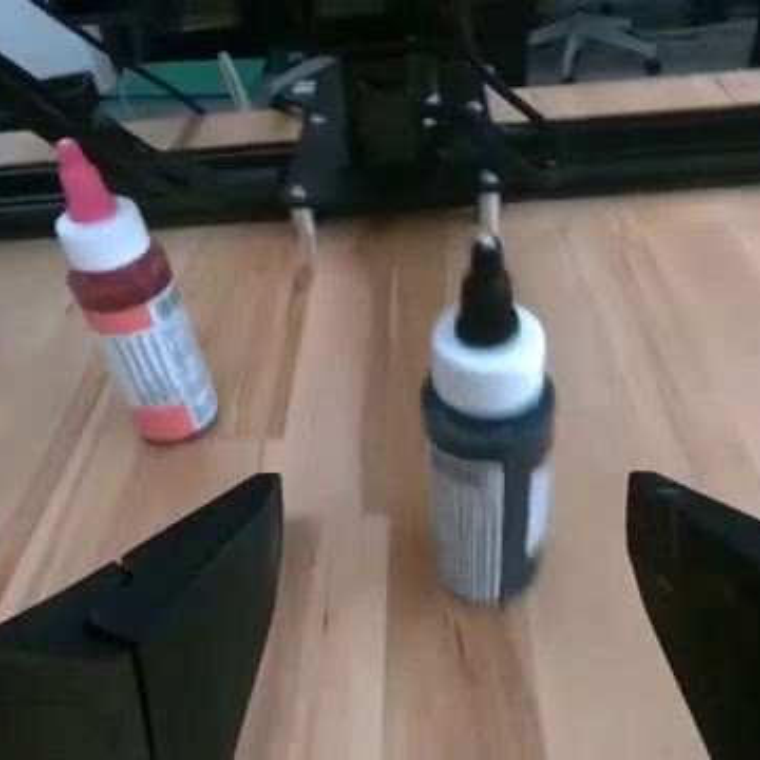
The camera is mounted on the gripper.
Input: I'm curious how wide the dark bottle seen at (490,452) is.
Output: 31 mm
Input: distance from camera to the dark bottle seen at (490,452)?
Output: 166 mm
